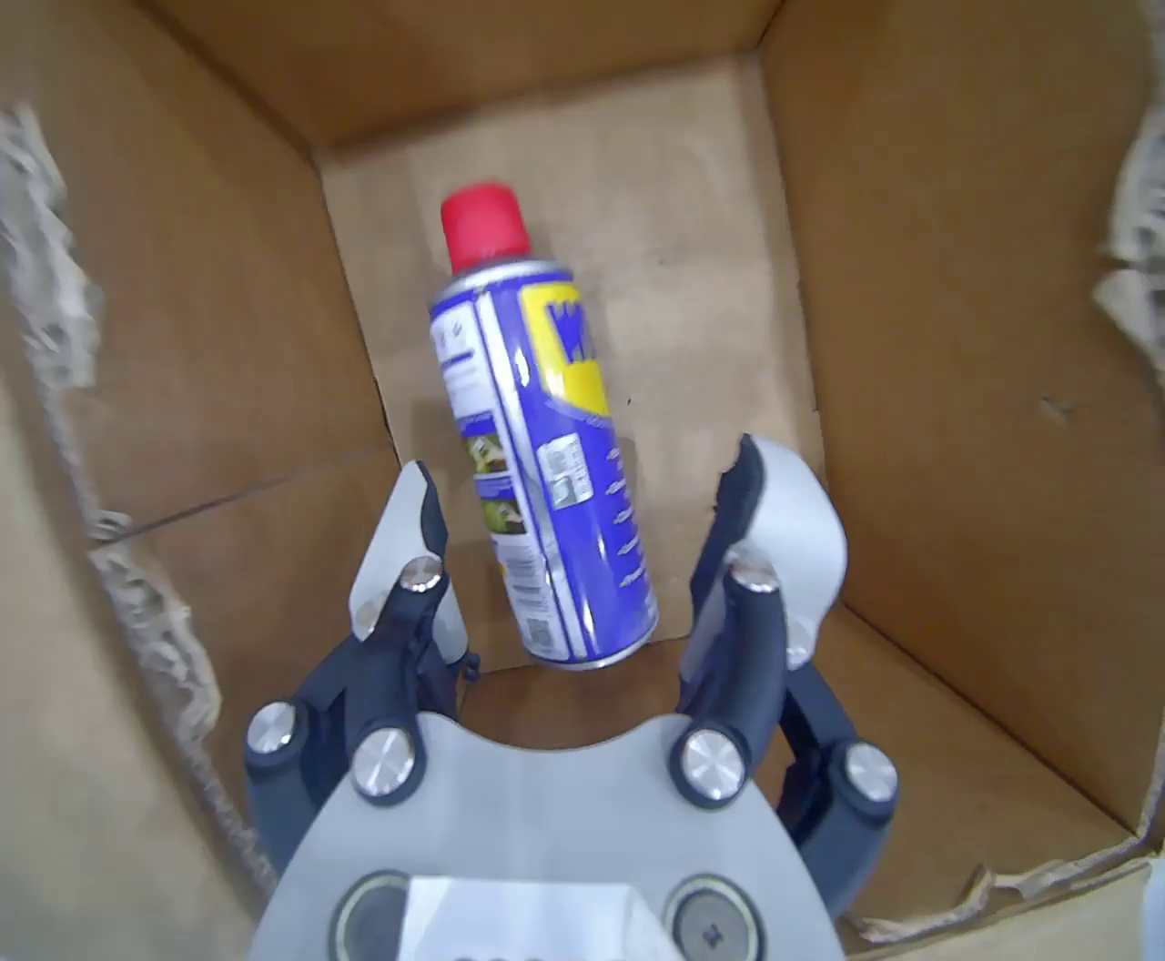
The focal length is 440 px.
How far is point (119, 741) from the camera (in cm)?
8.4
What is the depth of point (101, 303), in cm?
8.6
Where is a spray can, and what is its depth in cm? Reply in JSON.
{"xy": [515, 351], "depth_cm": 15.0}
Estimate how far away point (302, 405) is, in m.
0.156
